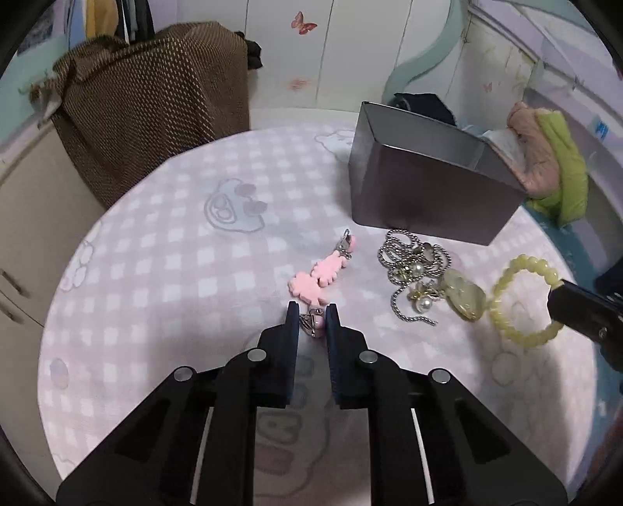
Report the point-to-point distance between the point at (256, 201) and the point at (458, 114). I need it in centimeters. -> ~164.3 centimetres
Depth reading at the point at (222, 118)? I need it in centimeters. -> Close to 55.1 centimetres.
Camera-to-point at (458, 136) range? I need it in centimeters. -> Approximately 18.9 centimetres.
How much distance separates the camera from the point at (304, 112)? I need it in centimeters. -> 108.6 centimetres, roughly.
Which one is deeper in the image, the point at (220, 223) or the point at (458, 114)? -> The point at (458, 114) is the more distant one.
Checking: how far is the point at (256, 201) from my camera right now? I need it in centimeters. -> The camera is 18.3 centimetres from the point at (256, 201).
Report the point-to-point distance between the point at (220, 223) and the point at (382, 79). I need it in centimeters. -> That's roughly 132.6 centimetres.
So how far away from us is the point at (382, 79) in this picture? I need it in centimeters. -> 101.7 centimetres.
